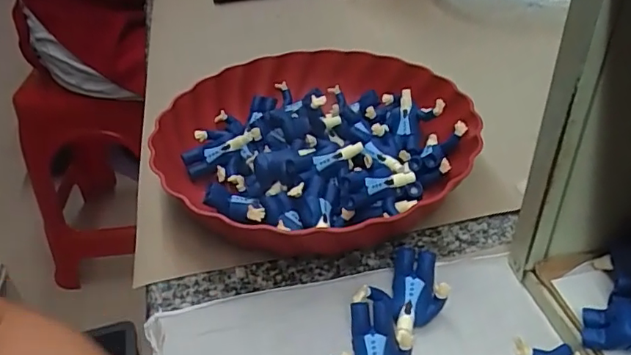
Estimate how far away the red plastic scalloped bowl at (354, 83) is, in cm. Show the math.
Edges: (148, 148), (482, 148)
Physical span ≈ 26.9 cm
Span in pixels = 482 - 148 = 334 px
Focal length ≈ 530 px
Depth = focal length · physical span / span in pixels = 530 · 26.9 / 334 = 42.7 cm
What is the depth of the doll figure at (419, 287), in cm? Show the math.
Edges: (419, 249), (419, 327)
Physical span ≈ 4.6 cm
Span in pixels = 327 - 249 = 78 px
Depth = focal length · physical span / span in pixels = 530 · 4.6 / 78 = 31.3 cm
